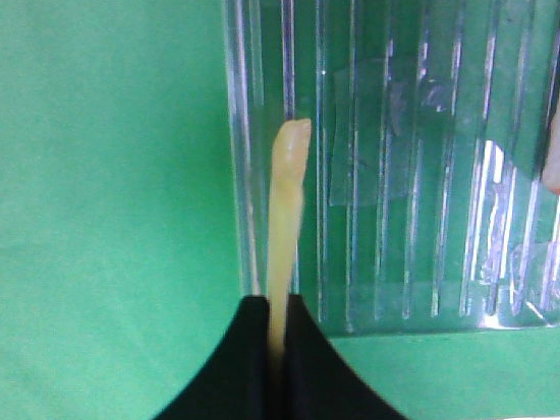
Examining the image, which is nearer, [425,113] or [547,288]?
[425,113]

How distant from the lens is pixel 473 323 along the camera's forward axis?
0.668ft

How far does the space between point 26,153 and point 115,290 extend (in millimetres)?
59

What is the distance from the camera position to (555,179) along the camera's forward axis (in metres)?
0.172

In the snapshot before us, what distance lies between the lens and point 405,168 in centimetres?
17.9

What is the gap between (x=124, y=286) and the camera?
0.189 meters

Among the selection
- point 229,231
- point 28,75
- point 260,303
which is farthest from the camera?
point 229,231

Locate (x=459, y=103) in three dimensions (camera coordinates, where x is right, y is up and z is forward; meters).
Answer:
(0.061, 0.036, 0.172)

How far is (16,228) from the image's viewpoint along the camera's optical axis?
178mm

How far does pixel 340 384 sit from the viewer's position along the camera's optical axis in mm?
80

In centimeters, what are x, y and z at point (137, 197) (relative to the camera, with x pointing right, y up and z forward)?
(-5.0, 0.4, 17.7)

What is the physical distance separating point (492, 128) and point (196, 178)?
10.4 centimetres

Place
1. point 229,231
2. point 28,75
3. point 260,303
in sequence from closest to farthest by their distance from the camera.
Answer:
1. point 260,303
2. point 28,75
3. point 229,231

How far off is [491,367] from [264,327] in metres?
0.149

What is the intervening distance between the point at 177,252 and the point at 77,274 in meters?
0.038

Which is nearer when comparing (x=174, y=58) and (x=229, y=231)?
(x=174, y=58)

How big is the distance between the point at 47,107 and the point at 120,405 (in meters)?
0.122

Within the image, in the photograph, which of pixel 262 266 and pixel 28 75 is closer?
pixel 28 75

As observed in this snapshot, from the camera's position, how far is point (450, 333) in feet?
0.671

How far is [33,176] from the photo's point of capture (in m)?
0.172

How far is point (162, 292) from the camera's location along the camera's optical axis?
0.625 ft

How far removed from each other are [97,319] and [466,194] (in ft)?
0.478

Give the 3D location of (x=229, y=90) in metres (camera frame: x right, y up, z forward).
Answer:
(-0.017, 0.040, 0.166)
